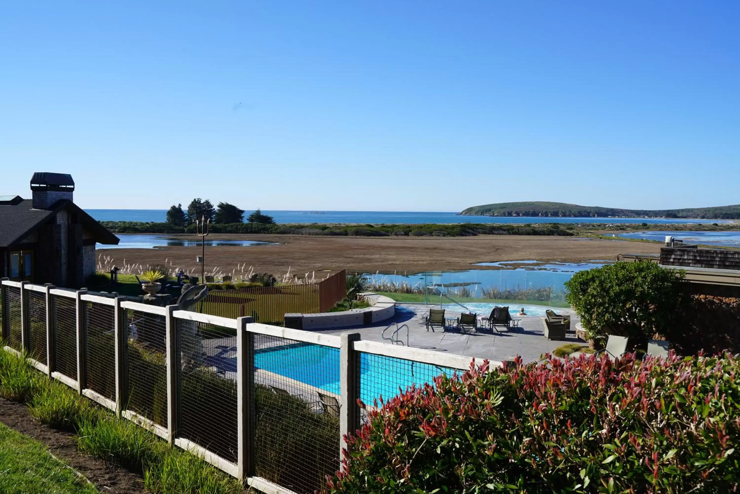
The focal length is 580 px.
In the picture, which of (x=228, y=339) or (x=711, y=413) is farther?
(x=228, y=339)

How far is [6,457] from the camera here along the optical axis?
567cm

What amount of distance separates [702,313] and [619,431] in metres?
13.5

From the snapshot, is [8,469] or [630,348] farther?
[630,348]

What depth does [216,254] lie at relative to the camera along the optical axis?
2202 inches

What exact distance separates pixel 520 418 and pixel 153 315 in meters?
7.48

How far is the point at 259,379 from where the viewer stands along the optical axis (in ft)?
22.2

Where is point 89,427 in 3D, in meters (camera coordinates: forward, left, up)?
(6.48, 3.11, -2.00)

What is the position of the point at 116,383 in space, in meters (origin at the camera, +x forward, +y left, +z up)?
(7.54, 3.27, -1.76)

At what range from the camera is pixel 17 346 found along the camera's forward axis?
10.7 m

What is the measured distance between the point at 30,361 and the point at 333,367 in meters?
5.01

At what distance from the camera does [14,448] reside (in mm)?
6012

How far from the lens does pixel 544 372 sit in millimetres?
3135

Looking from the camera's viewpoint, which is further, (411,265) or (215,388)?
(411,265)

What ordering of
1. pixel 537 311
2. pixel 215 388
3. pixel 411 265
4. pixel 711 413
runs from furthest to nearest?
pixel 411 265, pixel 537 311, pixel 215 388, pixel 711 413

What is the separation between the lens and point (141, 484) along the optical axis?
5.62 metres

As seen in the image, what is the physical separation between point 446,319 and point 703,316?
7962 millimetres

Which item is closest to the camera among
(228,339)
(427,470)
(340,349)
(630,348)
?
(427,470)

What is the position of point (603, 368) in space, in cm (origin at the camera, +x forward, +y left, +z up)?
(306, -122, -63)

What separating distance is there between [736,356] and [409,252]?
58.3m

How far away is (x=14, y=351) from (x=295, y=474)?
7.42 m

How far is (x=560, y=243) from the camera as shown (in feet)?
258

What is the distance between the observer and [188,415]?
21.4ft
